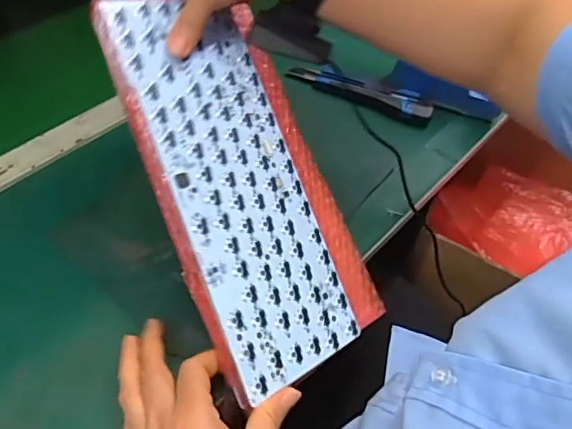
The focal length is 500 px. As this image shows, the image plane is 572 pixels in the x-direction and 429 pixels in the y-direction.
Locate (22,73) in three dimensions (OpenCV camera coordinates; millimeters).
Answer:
(-423, -226, 736)

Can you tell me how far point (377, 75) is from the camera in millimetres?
613

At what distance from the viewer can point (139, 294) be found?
1.413 feet

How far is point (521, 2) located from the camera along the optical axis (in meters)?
0.36

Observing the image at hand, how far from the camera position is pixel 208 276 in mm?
353

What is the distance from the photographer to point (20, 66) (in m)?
0.73

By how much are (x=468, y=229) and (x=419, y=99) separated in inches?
23.21

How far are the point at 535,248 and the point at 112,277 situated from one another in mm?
946

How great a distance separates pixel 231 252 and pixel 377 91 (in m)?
0.33

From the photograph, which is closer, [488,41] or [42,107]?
[488,41]

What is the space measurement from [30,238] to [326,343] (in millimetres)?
291

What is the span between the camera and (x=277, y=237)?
396 mm

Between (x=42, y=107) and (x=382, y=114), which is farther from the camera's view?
(x=42, y=107)

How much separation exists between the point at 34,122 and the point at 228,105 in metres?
0.51

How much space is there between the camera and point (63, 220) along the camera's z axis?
46.1 centimetres

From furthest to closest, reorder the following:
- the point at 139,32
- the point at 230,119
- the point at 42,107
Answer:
the point at 42,107
the point at 230,119
the point at 139,32

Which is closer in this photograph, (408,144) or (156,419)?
(156,419)

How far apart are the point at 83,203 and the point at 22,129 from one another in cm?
37.4

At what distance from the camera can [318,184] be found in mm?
448

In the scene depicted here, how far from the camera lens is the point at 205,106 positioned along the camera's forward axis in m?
0.38

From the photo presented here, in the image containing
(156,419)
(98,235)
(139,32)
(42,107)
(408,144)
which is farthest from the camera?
(42,107)

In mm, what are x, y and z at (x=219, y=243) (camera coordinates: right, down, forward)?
(-50, 21, 362)

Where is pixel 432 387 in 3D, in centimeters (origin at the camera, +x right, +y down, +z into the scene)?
(7.5, 8.9, 27.9)
